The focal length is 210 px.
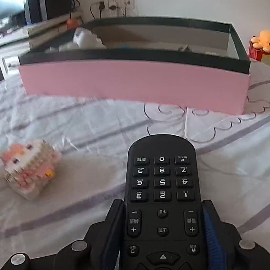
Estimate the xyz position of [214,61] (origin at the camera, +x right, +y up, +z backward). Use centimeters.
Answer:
(7.0, 6.9, -17.4)

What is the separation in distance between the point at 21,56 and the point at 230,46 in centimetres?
32.4

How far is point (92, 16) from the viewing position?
124.5 centimetres

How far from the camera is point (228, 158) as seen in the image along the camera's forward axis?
147 millimetres

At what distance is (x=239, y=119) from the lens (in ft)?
0.615

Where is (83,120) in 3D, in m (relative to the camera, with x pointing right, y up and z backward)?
(-0.051, 0.015, -0.204)

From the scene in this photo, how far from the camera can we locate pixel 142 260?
84 millimetres

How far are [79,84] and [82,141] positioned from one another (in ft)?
0.282

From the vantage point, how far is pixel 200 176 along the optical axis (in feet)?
0.450

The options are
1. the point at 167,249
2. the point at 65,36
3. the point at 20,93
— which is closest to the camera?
the point at 167,249

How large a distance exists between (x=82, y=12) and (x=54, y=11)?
25.4cm

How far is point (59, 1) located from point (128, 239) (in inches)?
53.95

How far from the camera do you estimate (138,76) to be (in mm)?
207

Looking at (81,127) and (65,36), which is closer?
(81,127)

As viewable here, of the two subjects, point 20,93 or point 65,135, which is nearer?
point 65,135

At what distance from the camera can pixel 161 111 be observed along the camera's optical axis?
205mm

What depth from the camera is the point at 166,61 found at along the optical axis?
189mm
